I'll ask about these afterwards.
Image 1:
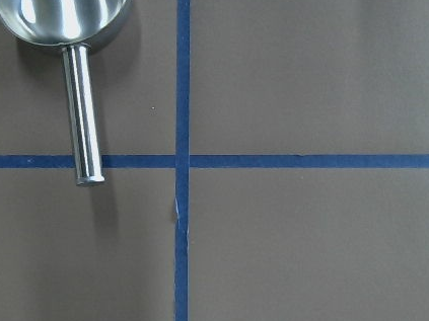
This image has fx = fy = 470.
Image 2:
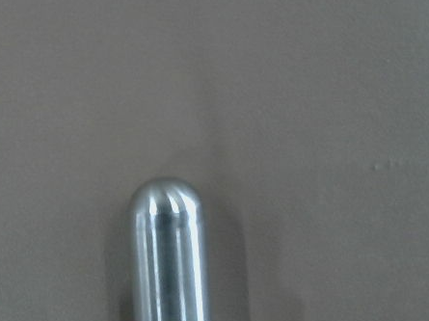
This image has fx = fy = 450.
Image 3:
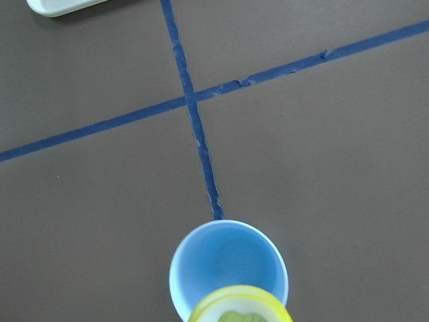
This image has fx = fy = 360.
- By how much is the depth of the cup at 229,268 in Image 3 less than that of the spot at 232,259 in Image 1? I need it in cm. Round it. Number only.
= 6
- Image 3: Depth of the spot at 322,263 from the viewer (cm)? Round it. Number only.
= 30
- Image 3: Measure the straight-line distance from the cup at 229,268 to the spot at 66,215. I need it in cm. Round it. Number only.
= 17
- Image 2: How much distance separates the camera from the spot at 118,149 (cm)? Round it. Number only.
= 15
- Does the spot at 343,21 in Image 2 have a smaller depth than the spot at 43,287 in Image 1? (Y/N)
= Y
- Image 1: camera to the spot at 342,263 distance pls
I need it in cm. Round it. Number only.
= 36
